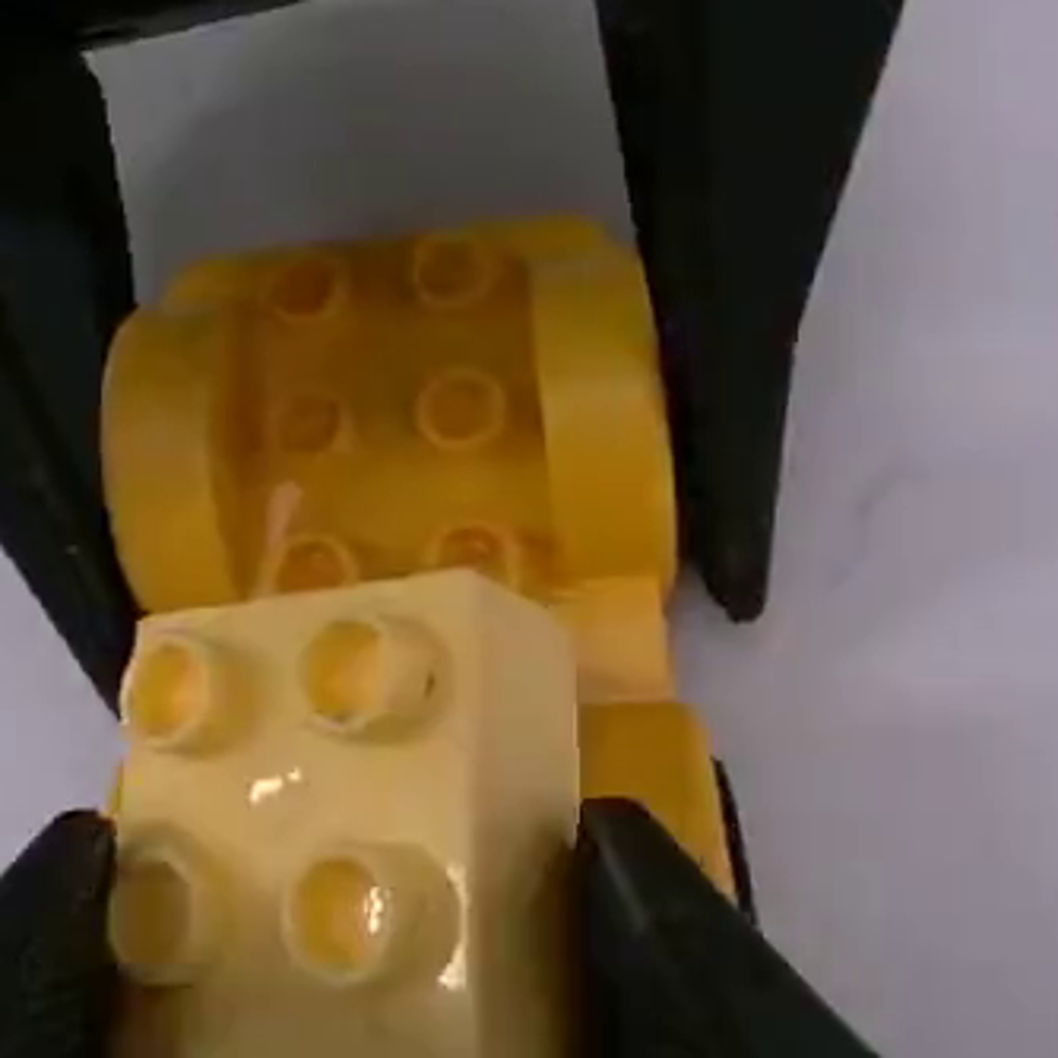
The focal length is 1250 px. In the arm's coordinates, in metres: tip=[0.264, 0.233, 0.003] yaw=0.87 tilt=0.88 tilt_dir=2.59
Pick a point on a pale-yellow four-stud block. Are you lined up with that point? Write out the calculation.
Pale-yellow four-stud block: pixel (394, 736)
Spot straight below the gripper: (358, 875)
Gap right in the image ≈ 0.004 m
Gap up in the image ≈ 0.009 m
Image right, in the arm's axes = (cos(yaw), sin(yaw)) = (cos(0.87), sin(0.87)) = (0.645, 0.764)
Image up, in the arm's axes = (-sin(yaw), cos(yaw)) = (-0.764, 0.645)
Move = gap right × image right + gap up × image up = 0.004 × (0.645, 0.764) + 0.009 × (-0.764, 0.645) = (-0.004, 0.009) m
New position = tip + move = (0.264, 0.233) + (-0.004, 0.009) = (0.260, 0.242) m
Distance to move = √((-0.004)² + 0.009²) = 0.010 m
Lined up (within 0.02 m)? 0.010 < 0.02, so yes
